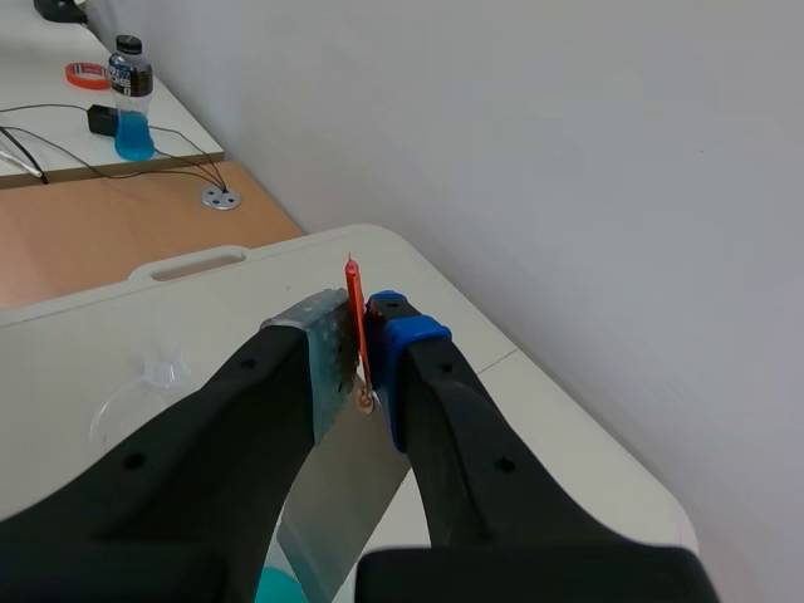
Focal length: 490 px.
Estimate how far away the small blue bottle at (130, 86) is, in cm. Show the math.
Real size ≈ 22.7 cm
Opposite edges: (130, 35), (132, 159)
Size in pixels = sqrt((132 - 130)^2 + (159 - 35)^2) = 124 px
Depth = focal length * real size / size in pixels = 490 * 22.7 / 124 = 89.7 cm
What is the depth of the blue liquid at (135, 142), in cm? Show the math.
Real size ≈ 9.0 cm
Opposite edges: (135, 112), (135, 160)
Size in pixels = 160 - 112 = 48 px
Depth = focal length * real size / size in pixels = 490 * 9.0 / 48 = 91.9 cm
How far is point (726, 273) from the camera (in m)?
0.492
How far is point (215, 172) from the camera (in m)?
1.035
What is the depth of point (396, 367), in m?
0.104
